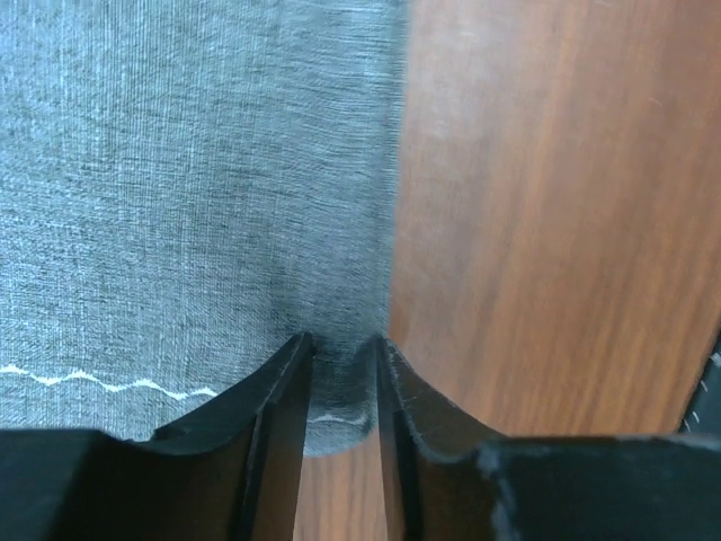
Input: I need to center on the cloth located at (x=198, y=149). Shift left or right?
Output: Left
